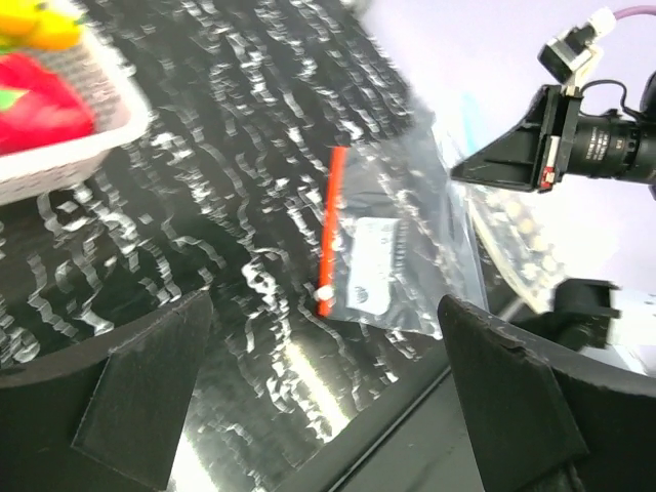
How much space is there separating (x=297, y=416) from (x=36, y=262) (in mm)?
276

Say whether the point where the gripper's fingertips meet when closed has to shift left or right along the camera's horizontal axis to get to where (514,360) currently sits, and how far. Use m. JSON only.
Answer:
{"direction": "right", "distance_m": 0.044}

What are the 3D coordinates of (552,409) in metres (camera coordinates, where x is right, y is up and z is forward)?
(0.042, -0.030, 0.075)

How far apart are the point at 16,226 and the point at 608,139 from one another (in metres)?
0.540

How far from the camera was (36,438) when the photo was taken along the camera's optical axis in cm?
6.3

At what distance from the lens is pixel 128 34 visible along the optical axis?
0.522m

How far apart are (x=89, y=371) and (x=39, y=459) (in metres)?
0.015

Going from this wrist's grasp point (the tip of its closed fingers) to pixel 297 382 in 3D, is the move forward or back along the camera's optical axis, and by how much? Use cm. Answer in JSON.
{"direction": "forward", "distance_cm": 26.2}

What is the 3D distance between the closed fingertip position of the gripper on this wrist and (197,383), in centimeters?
26.5

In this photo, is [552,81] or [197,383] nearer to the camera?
[197,383]

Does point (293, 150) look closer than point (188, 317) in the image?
No

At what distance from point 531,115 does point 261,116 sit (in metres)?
0.355

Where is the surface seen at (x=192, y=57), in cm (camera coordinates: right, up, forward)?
(-19.4, 27.1, 56.0)

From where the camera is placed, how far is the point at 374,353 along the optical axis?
0.477m

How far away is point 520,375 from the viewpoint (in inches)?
3.44

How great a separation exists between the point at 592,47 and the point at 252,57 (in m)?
0.464

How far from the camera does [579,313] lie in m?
0.493

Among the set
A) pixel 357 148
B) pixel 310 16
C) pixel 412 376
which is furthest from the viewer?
pixel 310 16

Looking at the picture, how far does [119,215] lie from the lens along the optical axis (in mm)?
400

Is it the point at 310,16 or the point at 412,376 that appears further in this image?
the point at 310,16

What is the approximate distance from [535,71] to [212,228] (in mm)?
664

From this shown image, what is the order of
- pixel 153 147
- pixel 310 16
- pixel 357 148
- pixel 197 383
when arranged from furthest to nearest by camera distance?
1. pixel 310 16
2. pixel 357 148
3. pixel 153 147
4. pixel 197 383

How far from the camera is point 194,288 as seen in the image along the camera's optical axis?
0.404m

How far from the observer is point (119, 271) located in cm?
37.5

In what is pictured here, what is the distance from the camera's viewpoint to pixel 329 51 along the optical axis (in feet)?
2.474

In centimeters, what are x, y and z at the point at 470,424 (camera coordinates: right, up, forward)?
(4.2, -5.2, 11.8)

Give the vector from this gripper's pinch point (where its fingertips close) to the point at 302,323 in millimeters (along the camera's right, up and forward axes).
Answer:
(-28, -63, 298)
